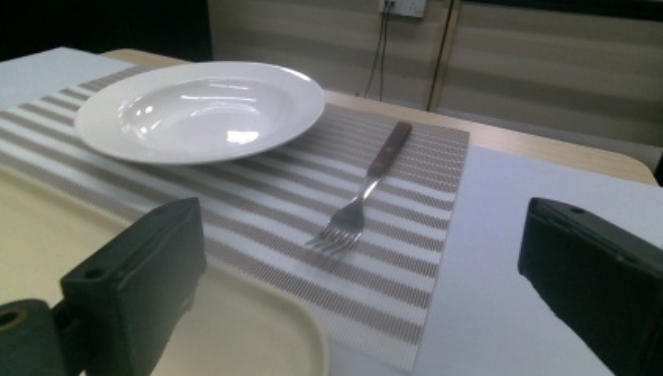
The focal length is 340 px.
Looking through the camera, the spot at pixel column 50, row 278 is about 0.187 meters away.
Seen from the camera, the spot at pixel column 157, row 243 lies at a depth of 0.069 meters.
The distance from the plate at column 199, row 110 to the fork at column 360, row 195 is 0.202 meters.
The depth at the plate at column 199, row 110 is 0.351 meters.
Measured from the camera, the closer of the striped mat at column 407, row 259 and the fork at column 360, row 195 is the striped mat.
The spot at pixel column 368, row 94 is at a depth of 1.478 meters.
The camera sees the spot at pixel column 230, row 310 at a depth of 0.176 meters.
